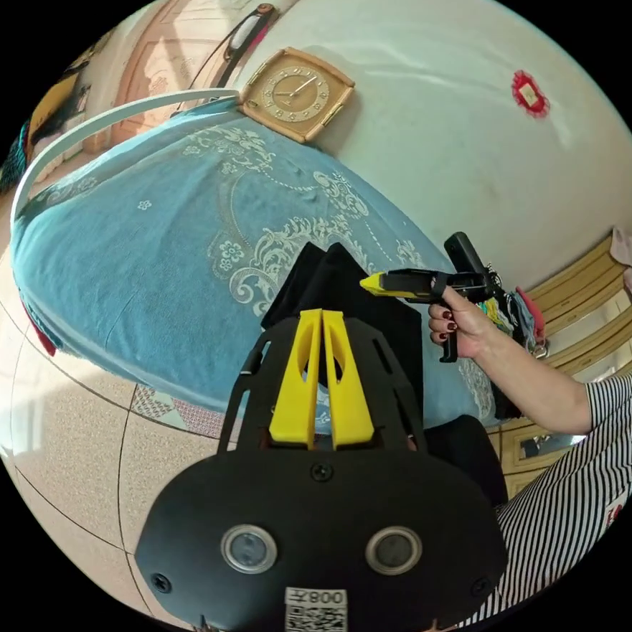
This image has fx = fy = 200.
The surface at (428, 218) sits 1.273 meters from the camera.
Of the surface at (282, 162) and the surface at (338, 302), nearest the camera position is the surface at (338, 302).
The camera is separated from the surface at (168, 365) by 0.254 meters.
